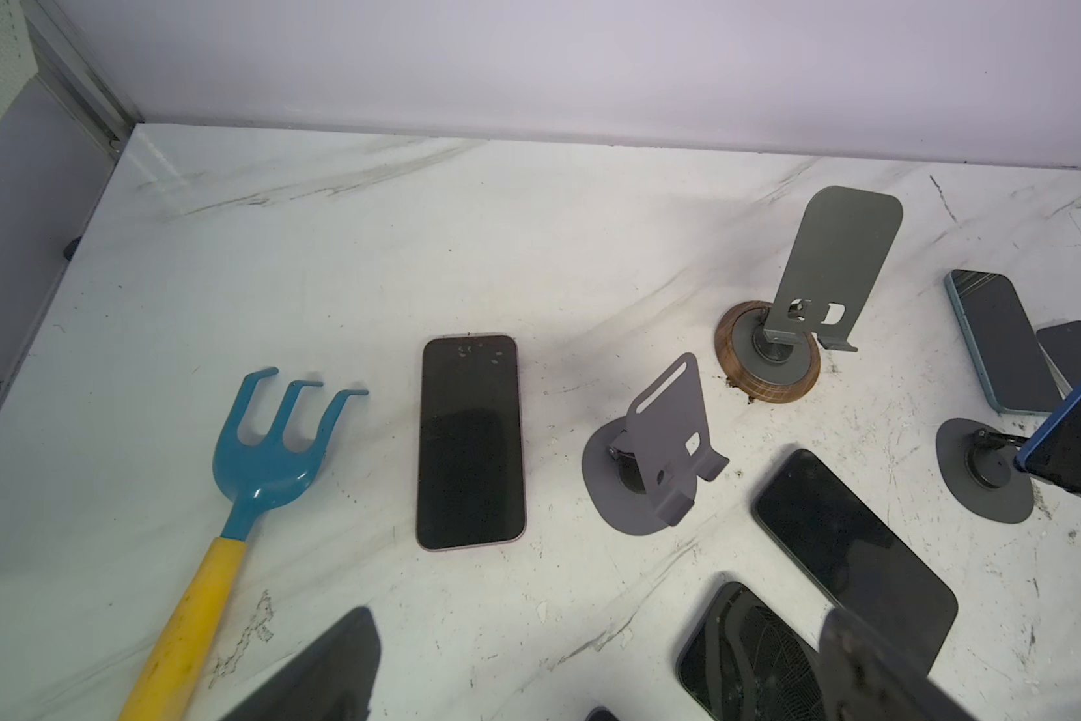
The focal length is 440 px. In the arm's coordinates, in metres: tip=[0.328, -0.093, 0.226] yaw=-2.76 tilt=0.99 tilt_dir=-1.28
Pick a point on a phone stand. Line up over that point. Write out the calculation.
Phone stand: at (971, 474)
Going straight down, the gripper lands at: (561, 644)
Offset right in the picture ≈ 0.332 m
Offset up in the picture ≈ 0.113 m
Picture right, in the arm's axes = (cos(yaw), sin(yaw)) = (cos(-2.76), sin(-2.76)) = (-0.928, -0.372)
Picture up, in the arm's axes = (-sin(yaw), cos(yaw)) = (0.372, -0.928)
Move = offset right * picture right + offset up * picture up = 0.332 * (-0.928, -0.372) + 0.113 * (0.372, -0.928) = (-0.266, -0.228) m
Target = tip + move = (0.328, -0.093) + (-0.266, -0.228) = (0.062, -0.321) m
Length of the move = sqrt((-0.266)^2 + (-0.228)^2) = 0.350 m
Lined up before moving (within 0.02 m)? 0.350 >= 0.02, so no
